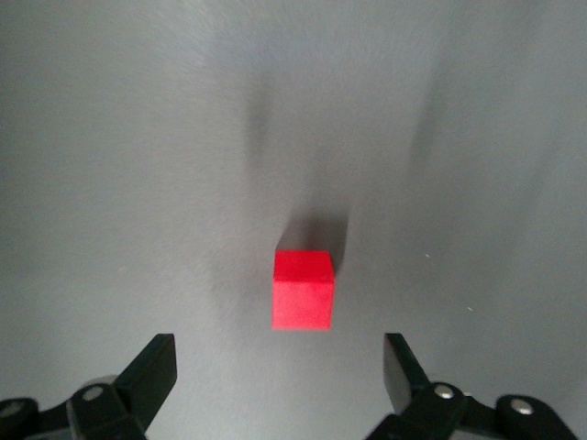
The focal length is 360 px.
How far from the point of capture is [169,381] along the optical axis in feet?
0.473

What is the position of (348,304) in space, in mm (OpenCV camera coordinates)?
(37, 59, 252)

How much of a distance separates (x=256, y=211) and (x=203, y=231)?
0.037m

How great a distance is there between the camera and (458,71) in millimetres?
191

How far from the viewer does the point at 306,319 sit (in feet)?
0.687

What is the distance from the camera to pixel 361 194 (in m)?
0.219

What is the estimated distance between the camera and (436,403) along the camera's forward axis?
99 mm

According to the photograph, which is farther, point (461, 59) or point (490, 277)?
point (490, 277)

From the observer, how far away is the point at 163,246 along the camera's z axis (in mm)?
231

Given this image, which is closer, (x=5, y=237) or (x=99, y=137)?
(x=99, y=137)

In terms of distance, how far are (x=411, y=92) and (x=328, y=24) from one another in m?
0.057

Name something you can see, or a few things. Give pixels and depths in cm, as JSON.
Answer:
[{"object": "red cube", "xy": [303, 289], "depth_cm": 20.1}]

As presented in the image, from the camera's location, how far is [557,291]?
9.89 inches

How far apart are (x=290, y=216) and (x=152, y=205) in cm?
8.6

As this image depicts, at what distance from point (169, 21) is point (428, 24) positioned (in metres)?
0.133

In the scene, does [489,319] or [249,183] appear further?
[489,319]

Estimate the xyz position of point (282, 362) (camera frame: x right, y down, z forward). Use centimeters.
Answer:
(-1.0, 10.9, 27.2)

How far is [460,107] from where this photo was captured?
0.199m
